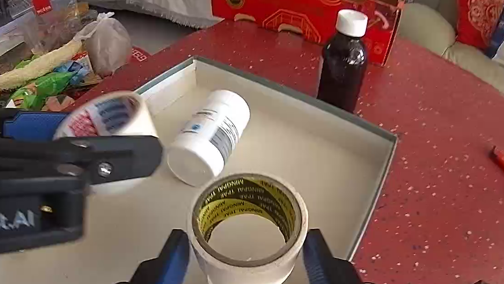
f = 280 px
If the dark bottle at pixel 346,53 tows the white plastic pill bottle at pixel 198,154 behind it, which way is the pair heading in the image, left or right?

right

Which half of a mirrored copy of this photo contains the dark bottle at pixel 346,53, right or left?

left

